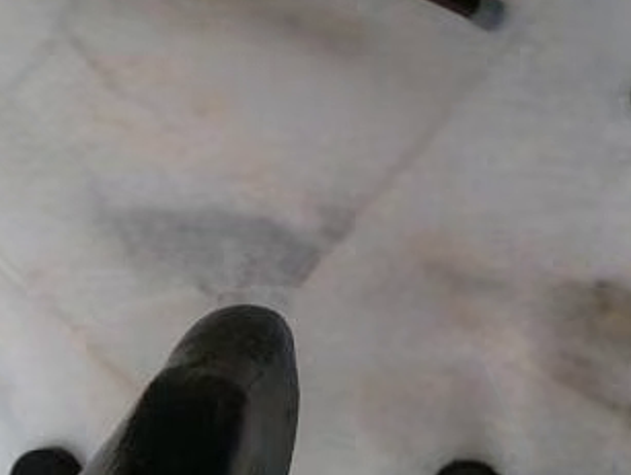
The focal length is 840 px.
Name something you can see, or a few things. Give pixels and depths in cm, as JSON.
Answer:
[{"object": "marble floor", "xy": [370, 163], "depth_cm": 68.2}]

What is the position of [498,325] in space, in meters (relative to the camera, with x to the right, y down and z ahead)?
(0.143, 0.070, 0.641)

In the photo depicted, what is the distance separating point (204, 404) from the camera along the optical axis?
7.0cm

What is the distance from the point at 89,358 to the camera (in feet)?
2.27

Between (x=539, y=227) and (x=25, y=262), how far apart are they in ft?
1.41

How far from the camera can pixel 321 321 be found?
666 millimetres

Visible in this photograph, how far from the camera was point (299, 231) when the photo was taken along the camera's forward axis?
68.2cm

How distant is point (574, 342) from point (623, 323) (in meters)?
0.04

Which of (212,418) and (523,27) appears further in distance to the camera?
(523,27)

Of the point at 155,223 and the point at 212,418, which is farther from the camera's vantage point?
the point at 155,223

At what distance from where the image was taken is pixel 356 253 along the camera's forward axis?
671mm

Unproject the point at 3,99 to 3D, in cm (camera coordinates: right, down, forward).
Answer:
(-27.6, -12.1, 75.3)

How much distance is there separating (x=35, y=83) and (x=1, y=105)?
37mm

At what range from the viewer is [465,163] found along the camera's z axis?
2.192ft

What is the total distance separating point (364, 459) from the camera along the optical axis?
640mm

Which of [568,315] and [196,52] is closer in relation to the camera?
[568,315]

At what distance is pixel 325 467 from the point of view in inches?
25.38

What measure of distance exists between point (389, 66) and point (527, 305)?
8.92 inches
